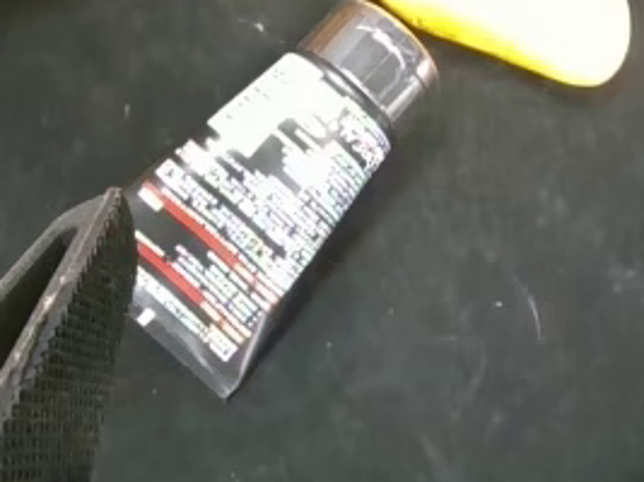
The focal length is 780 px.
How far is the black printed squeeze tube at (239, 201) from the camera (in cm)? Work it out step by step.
True size ≈ 13.0 cm
Edge pixels: (154, 335), (367, 2)
Apparent size = √((367 - 154)² + (335 - 2)²) = 395 px
Distance from the camera = focal length · true size / apparent size = 780 · 13.0 / 395 = 25.7 cm
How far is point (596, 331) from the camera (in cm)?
29.5
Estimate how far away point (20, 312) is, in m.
0.090
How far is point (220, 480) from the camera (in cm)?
24.4
